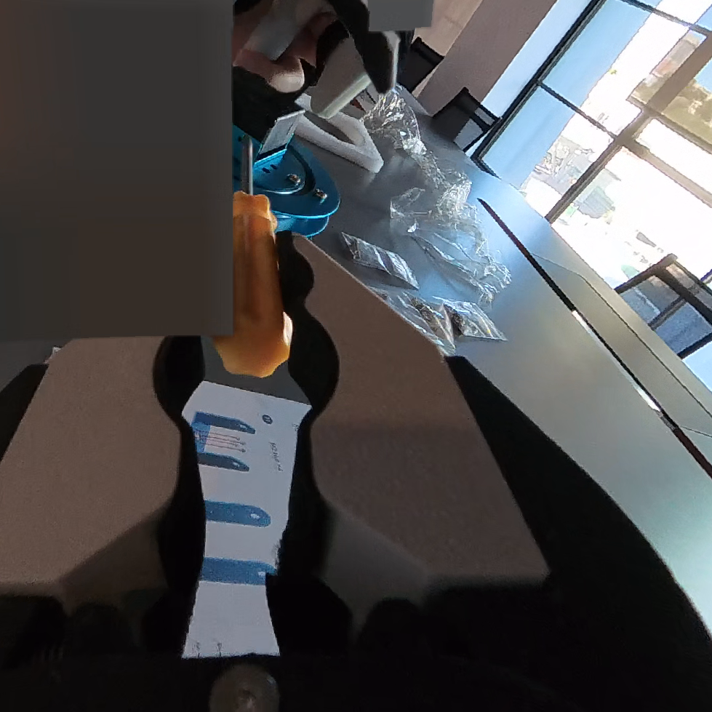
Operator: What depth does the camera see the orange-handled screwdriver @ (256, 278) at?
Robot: 5.1 inches
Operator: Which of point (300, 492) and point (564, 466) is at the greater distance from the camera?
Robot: Point (300, 492)
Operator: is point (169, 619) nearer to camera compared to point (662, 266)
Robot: Yes
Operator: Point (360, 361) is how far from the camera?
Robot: 3.8 inches
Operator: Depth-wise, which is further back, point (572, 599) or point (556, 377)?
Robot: Point (556, 377)
